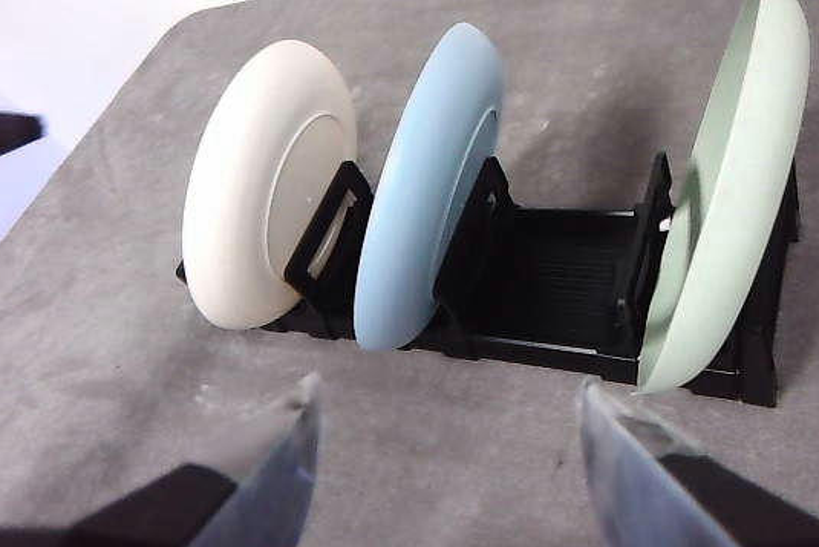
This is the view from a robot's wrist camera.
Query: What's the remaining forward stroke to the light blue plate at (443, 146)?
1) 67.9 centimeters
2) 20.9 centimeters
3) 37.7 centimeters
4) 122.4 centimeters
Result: 2)
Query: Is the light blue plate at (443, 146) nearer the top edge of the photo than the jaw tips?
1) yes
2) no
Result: 1)
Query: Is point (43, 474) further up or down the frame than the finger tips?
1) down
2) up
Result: 1)
